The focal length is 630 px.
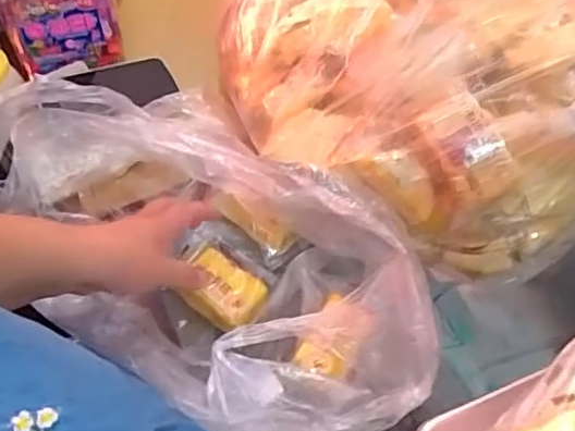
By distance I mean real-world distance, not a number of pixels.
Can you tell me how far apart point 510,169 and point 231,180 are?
0.239 m

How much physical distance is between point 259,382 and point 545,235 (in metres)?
0.297

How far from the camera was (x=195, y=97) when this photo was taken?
0.687 metres

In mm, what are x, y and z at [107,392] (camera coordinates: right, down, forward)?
(-86, 84, 297)

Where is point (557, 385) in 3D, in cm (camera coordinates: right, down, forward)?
(17.1, 10.8, 41.2)

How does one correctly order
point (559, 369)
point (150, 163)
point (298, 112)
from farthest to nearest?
point (150, 163), point (298, 112), point (559, 369)

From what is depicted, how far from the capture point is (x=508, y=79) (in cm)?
52.0

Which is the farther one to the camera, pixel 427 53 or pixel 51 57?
pixel 51 57

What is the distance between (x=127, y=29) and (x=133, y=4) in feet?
0.239

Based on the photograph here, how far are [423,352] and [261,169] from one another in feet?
0.671

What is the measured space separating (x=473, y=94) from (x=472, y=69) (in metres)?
0.027

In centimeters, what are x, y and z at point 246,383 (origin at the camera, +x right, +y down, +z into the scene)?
(-3.2, 13.1, 49.2)

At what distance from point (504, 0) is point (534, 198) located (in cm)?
17.2

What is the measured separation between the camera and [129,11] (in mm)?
1051

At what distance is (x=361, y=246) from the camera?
60.7cm

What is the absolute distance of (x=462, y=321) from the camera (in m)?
0.899

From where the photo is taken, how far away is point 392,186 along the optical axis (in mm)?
549

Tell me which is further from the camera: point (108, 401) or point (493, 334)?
point (493, 334)

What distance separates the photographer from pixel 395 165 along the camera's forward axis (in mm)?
540

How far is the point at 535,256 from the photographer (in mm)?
612

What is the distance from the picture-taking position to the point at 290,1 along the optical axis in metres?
0.580

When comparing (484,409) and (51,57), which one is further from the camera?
(51,57)

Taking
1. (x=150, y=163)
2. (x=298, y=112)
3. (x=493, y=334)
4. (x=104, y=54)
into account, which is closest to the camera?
(x=298, y=112)
